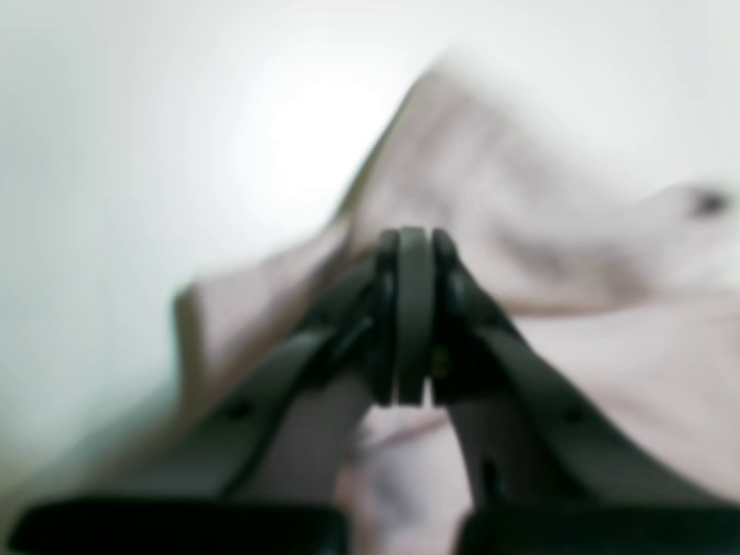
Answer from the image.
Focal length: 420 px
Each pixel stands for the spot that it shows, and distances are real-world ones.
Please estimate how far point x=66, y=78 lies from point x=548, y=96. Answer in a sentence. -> A string stretched from point x=66, y=78 to point x=548, y=96 would measure 17.4 centimetres.
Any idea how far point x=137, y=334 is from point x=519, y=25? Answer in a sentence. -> The segment joining point x=137, y=334 and point x=519, y=25 has a length of 18.4 centimetres.
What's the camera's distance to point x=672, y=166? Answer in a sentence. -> As far as I can tell, point x=672, y=166 is 21.3 centimetres from the camera.
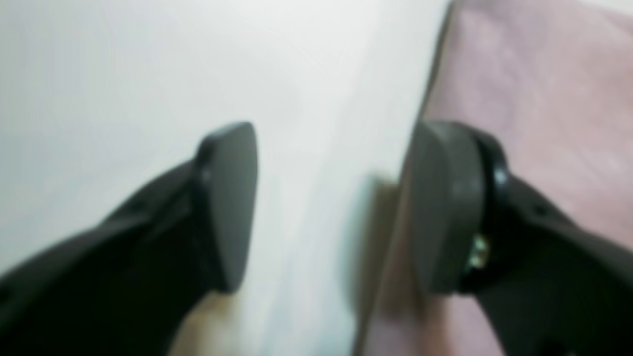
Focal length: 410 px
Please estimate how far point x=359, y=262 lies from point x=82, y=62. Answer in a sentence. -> A string stretched from point x=359, y=262 to point x=82, y=62 would measure 10.6 centimetres.
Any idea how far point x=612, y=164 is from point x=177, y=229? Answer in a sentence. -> The segment joining point x=612, y=164 and point x=177, y=229 has a length of 15.4 centimetres.
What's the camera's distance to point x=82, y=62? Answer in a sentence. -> As far as I can tell, point x=82, y=62 is 12.3 centimetres from the camera.
